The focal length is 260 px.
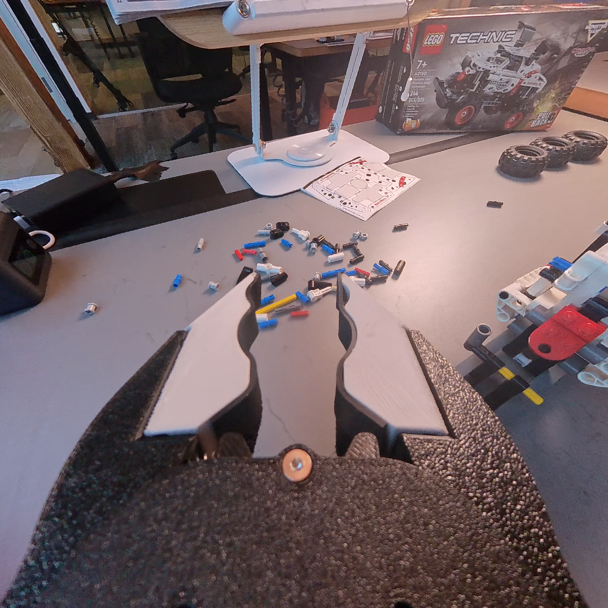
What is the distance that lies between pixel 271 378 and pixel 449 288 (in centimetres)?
17.9

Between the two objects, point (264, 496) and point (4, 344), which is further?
point (4, 344)

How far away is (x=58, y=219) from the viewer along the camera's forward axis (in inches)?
11.78

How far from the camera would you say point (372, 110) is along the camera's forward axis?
1927 mm

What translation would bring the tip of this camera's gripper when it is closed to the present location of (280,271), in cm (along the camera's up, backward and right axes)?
(1.7, -9.5, -2.3)

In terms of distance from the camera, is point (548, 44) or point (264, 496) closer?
point (264, 496)

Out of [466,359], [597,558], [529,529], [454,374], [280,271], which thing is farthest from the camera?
[280,271]

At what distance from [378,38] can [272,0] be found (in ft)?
5.479

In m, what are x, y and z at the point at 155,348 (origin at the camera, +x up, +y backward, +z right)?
(-0.036, -0.204, -0.119)

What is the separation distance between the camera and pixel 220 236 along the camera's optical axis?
0.293 metres

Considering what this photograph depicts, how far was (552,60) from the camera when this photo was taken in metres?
0.378

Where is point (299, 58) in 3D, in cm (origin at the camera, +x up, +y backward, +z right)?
(140.1, -145.3, -2.4)

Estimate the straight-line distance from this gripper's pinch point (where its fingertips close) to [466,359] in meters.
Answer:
0.141

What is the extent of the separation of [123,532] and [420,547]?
0.163ft

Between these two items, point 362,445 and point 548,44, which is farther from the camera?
point 548,44

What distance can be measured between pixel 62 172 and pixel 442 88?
2.606 meters

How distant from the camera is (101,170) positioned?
6.359 ft

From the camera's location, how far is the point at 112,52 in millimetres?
3865

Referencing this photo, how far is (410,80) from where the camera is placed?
388 mm

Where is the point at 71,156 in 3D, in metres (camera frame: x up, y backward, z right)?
(1.053, -1.818, -1.658)

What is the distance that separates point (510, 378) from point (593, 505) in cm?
7.5

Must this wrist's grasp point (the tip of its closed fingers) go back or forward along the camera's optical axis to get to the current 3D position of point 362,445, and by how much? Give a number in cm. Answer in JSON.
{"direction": "back", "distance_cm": 9.4}

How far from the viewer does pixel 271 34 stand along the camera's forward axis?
9.96 inches

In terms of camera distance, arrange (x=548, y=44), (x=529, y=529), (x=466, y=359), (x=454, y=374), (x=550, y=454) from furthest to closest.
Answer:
(x=548, y=44) → (x=466, y=359) → (x=550, y=454) → (x=454, y=374) → (x=529, y=529)

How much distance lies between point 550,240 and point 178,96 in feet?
7.267

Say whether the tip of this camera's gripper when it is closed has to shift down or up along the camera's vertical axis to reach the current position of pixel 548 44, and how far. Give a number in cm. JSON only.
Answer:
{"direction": "up", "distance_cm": 35.7}

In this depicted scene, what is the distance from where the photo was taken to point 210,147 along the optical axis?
6.297 ft
